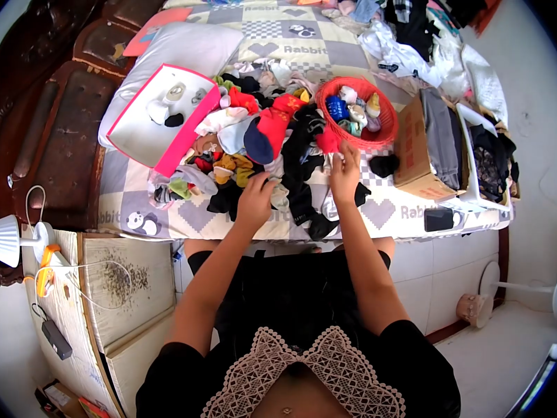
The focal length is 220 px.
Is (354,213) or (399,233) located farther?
(399,233)

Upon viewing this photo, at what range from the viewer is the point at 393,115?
1.992 feet

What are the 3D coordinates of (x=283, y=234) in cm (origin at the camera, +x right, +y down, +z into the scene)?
(1.5, 7.5, 63.4)

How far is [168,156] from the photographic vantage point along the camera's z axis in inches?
19.98

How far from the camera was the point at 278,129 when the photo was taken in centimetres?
55.8

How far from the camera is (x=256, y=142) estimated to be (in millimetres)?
528

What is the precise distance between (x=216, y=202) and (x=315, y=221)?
29.2cm

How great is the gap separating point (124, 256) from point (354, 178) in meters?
0.729

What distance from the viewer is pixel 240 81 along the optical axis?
63.3 cm

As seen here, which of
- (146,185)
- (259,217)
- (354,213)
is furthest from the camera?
(146,185)

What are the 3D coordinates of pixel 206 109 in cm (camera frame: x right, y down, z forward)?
(-20.4, -28.5, 54.3)

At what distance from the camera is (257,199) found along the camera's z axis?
18.83 inches

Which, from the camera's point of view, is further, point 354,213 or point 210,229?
point 210,229

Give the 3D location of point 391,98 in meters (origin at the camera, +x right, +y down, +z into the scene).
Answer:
(0.472, -0.446, 0.706)

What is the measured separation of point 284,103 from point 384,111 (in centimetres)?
36.6

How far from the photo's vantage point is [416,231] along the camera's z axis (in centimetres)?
65.2

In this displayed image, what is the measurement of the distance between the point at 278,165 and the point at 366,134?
1.168 feet

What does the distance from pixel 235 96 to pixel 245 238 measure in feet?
1.434

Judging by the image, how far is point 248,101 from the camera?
0.579m

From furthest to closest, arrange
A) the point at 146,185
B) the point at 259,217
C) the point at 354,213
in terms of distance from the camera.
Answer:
1. the point at 146,185
2. the point at 259,217
3. the point at 354,213

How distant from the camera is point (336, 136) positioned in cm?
58.5

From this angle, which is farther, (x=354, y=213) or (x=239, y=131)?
(x=239, y=131)

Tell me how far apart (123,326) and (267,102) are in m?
0.903
